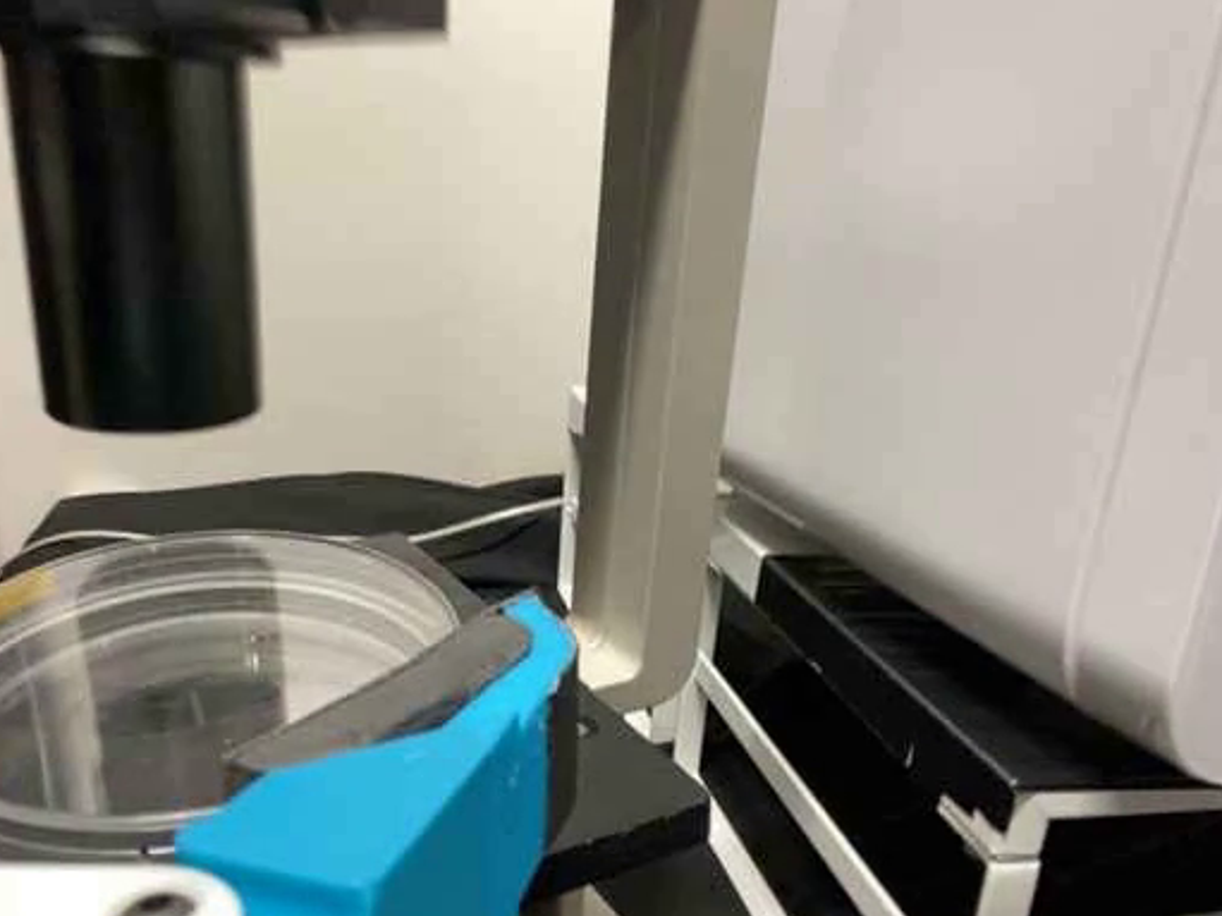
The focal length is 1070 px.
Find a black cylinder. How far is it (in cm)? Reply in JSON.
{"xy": [127, 144], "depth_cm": 19.2}
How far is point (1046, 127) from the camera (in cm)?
28.5
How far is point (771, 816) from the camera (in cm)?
52.3
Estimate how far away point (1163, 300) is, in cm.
25.1
